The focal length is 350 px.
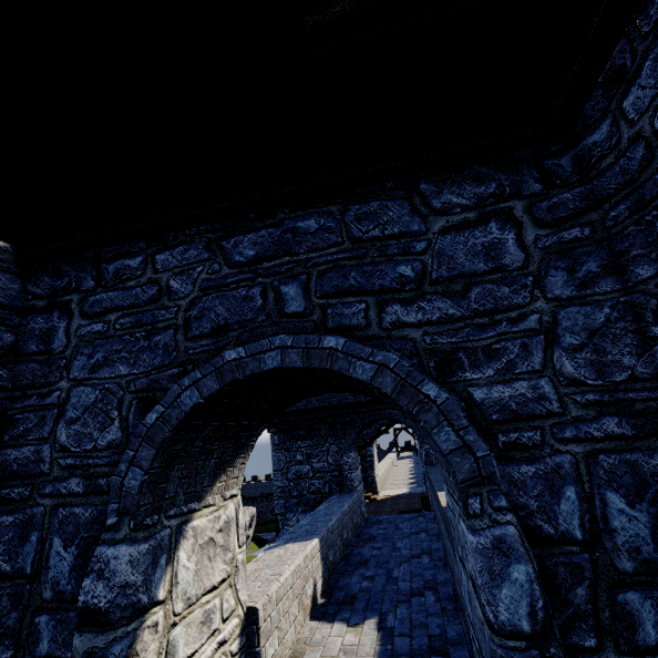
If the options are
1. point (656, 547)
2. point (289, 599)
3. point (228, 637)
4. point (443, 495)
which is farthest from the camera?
point (443, 495)

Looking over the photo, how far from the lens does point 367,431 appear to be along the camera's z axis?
22.1m

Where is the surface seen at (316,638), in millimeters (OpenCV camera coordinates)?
(-202, 4937, 5526)

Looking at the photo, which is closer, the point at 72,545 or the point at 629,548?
the point at 629,548

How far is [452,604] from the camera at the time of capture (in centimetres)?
609

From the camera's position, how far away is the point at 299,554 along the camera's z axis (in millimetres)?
6499

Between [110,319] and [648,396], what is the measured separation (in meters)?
4.87

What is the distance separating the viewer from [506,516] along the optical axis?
2.42 metres

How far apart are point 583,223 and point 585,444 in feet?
5.90

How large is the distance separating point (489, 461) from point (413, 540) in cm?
910

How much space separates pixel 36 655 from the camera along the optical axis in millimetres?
3036

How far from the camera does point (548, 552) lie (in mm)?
2439

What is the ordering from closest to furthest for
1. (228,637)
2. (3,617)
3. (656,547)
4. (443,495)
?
(656,547) < (3,617) < (228,637) < (443,495)

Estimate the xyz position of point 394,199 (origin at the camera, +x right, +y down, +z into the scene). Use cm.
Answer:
(64, -126, 348)

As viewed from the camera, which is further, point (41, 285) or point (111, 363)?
point (41, 285)

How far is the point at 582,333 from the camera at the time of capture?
278 centimetres

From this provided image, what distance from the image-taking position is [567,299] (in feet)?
9.45

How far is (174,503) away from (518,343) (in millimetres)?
3626

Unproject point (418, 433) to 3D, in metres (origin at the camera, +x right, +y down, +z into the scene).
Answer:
(3.53, 4.13, 13.84)

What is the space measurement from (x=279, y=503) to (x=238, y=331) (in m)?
13.1

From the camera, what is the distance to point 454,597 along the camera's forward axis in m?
6.35

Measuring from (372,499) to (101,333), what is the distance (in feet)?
61.5

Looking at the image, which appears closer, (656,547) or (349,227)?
(656,547)
